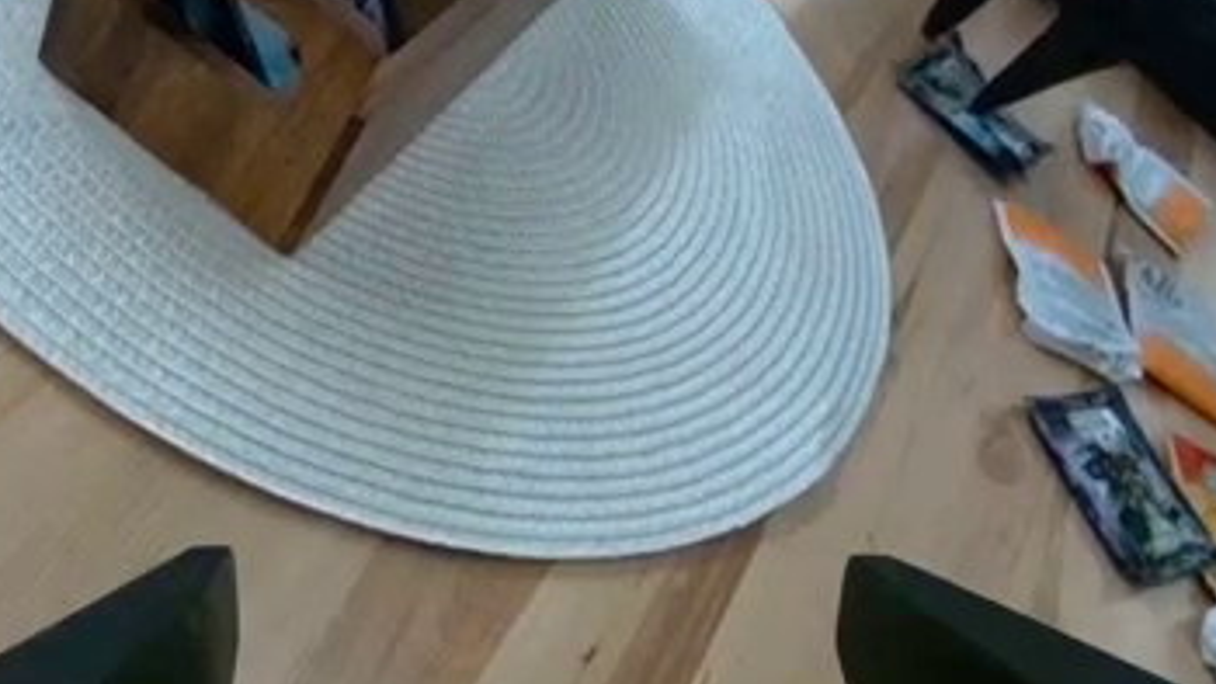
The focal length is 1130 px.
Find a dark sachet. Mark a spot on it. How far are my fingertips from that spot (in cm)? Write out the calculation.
Where the fingertips would meet: pixel (564, 614), depth ≈ 11.0 cm
Dark sachet: pixel (1103, 456), depth ≈ 40.7 cm
Ahead = object depth − fingertip depth = 40.7 − 11.0 = 29.7 cm
Right of the fingertips ≈ 22.4 cm
Down from the fingertips ≈ -0.5 cm
Straight-line distance = √(ahead² + right² + down²) = √(29.7² + 22.4² + (-0.5)²) = 37.2 cm
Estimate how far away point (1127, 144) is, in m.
0.578
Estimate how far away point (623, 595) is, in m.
0.278
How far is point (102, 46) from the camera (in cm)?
26.7
